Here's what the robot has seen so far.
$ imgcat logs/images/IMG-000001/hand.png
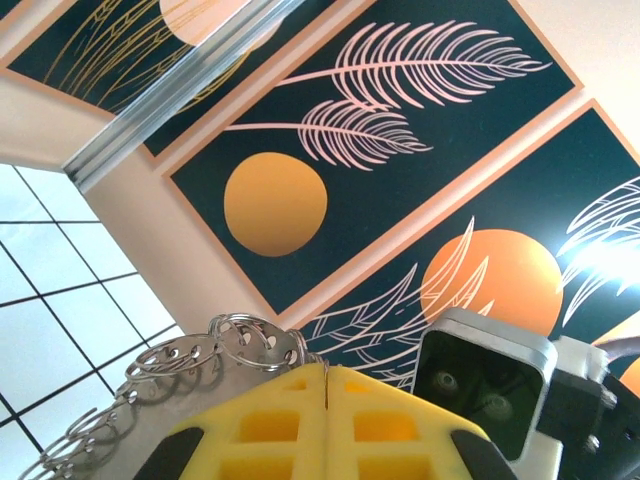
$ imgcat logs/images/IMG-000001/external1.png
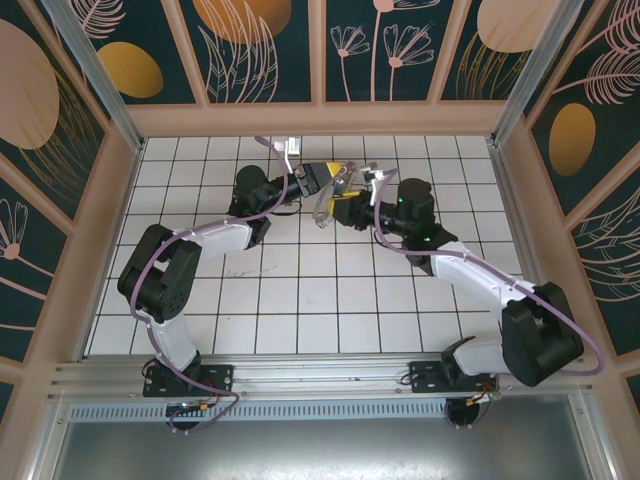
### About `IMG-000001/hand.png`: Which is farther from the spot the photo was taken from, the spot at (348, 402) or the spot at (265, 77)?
spot at (265, 77)

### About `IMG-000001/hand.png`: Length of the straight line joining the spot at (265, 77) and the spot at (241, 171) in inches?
6.4

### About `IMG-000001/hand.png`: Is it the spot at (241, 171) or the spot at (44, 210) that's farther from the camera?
spot at (241, 171)

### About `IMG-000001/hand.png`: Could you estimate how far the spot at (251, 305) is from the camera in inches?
27.3

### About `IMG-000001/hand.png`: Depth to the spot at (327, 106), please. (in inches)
26.0

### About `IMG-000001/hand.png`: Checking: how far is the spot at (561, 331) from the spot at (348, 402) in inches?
27.9

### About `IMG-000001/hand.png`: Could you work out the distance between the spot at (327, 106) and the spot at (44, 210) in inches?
17.5

